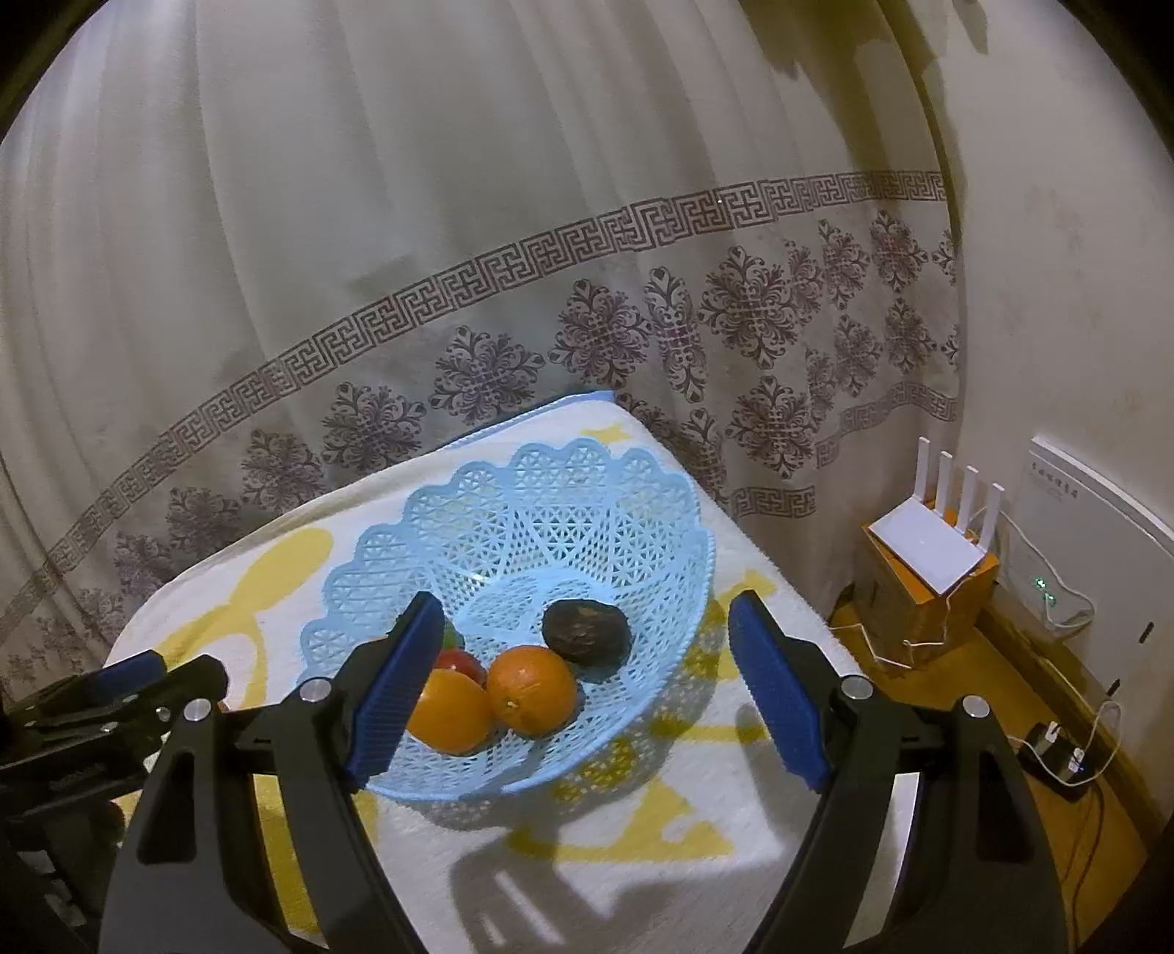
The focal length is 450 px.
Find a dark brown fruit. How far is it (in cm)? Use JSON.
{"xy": [585, 630], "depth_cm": 18.7}
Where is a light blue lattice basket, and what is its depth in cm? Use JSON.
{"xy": [577, 521], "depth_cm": 27.1}
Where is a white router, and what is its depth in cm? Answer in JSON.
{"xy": [939, 551], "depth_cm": 63.2}
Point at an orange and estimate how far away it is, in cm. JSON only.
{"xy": [532, 687], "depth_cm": 16.4}
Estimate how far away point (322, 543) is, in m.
0.402
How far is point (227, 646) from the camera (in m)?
0.300
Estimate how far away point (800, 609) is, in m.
0.189
